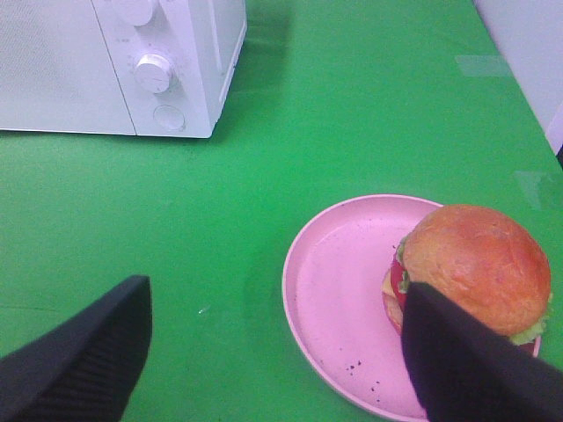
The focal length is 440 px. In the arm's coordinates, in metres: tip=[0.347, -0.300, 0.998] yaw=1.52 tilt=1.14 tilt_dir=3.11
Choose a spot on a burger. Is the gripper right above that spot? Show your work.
Burger: pixel (477, 260)
Spot straight below the gripper: below the picture
Offset right in the picture ≈ 0.134 m
Offset up in the picture ≈ 0.119 m
Picture right, in the arm's axes = (cos(yaw), sin(yaw)) = (cos(1.52), sin(1.52)) = (0.051, 0.999)
Picture up, in the arm's axes = (-sin(yaw), cos(yaw)) = (-0.999, 0.051)
Move = offset right × picture right + offset up × picture up = 0.134 × (0.051, 0.999) + 0.119 × (-0.999, 0.051) = (-0.112, 0.140) m
Target = tip + move = (0.347, -0.300) + (-0.112, 0.140) = (0.235, -0.160) m
Length of the move = √((-0.112)² + 0.140²) = 0.179 m
Lined up (within 0.02 m)? 0.179 ≥ 0.02, so no
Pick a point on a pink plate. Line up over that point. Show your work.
Pink plate: pixel (339, 290)
Spot straight below the gripper: below the picture
Offset right in the picture ≈ 0.050 m
Offset up in the picture ≈ 0.156 m
Picture right, in the arm's axes = (cos(yaw), sin(yaw)) = (cos(1.52), sin(1.52)) = (0.051, 0.999)
Picture up, in the arm's axes = (-sin(yaw), cos(yaw)) = (-0.999, 0.051)
Move = offset right × picture right + offset up × picture up = 0.050 × (0.051, 0.999) + 0.156 × (-0.999, 0.051) = (-0.153, 0.058) m
Target = tip + move = (0.347, -0.300) + (-0.153, 0.058) = (0.194, -0.242) m
Length of the move = √((-0.153)² + 0.058²) = 0.164 m
Lined up to begin with (within 0.02 m)? 0.164 ≥ 0.02, so no
